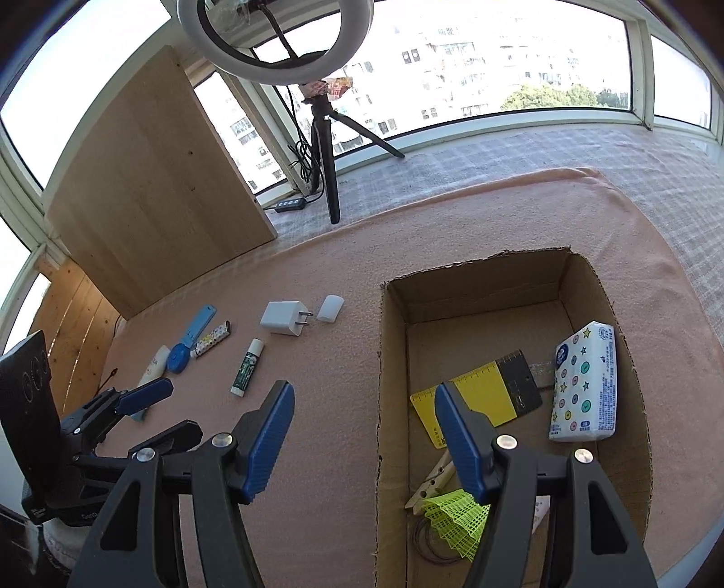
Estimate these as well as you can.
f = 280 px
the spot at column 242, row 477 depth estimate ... 6.2 cm
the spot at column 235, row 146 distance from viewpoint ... 45.0 cm
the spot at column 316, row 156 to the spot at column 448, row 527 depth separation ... 26.4 cm
